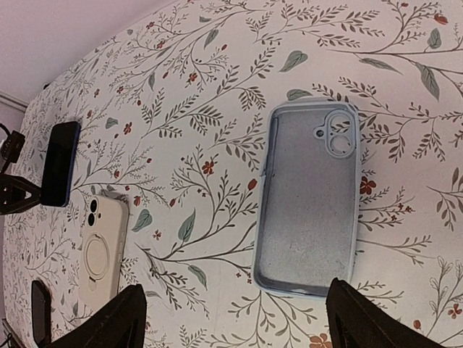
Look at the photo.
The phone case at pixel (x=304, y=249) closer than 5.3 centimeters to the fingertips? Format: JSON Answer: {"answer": false}
